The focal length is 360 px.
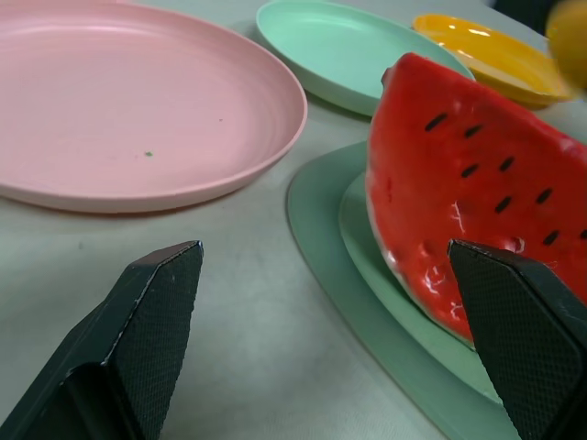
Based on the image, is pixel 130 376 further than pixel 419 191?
No

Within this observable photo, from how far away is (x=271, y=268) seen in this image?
15.6 centimetres

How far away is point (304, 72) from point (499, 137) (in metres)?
0.16

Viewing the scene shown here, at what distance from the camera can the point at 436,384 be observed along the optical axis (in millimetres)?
137

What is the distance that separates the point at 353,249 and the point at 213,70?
0.17 metres

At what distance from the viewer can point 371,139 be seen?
0.15m

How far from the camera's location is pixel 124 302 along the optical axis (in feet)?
0.22

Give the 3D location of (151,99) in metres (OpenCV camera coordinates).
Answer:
(-0.086, -0.074, 0.218)

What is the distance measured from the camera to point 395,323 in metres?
0.15

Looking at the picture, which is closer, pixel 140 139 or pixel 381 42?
pixel 140 139

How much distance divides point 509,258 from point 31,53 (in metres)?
0.27

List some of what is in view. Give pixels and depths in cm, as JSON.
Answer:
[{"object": "wedge", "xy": [477, 202], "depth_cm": 12.8}]

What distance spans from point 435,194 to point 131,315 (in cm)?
11.2

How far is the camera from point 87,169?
16.6cm

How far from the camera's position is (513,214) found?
12.2 centimetres

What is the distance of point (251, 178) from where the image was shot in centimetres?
16.8

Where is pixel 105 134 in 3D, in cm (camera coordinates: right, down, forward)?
(-9.8, -4.6, 18.7)

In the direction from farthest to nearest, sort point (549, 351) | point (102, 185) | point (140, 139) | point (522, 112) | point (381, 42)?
point (381, 42), point (140, 139), point (102, 185), point (522, 112), point (549, 351)
